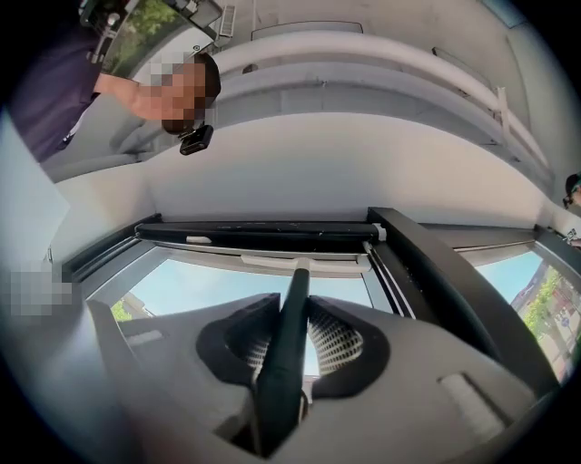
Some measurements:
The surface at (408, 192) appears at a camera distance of 30 cm.
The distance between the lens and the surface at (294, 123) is 27 cm.
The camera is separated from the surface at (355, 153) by 28 cm.
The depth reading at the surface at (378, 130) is 25 cm.
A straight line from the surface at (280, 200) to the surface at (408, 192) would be 34 cm long.
